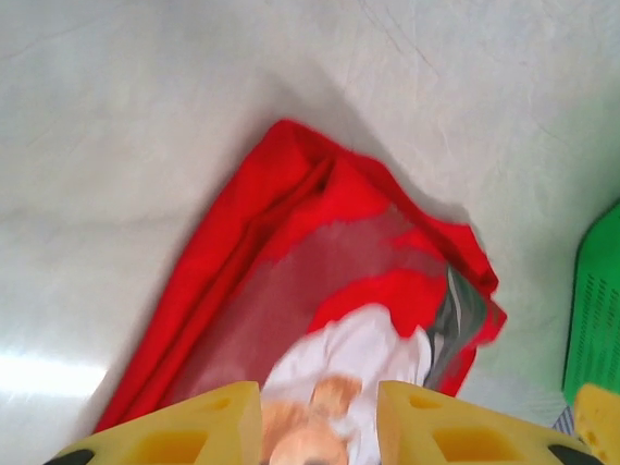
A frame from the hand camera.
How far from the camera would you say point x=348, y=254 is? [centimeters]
18.3 centimeters
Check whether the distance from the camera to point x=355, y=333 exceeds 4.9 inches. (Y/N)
Y
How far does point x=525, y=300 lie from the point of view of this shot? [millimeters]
374 millimeters
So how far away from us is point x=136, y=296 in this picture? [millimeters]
168 millimeters
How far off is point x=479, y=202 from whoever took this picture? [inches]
10.8 inches
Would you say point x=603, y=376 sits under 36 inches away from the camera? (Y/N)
Y
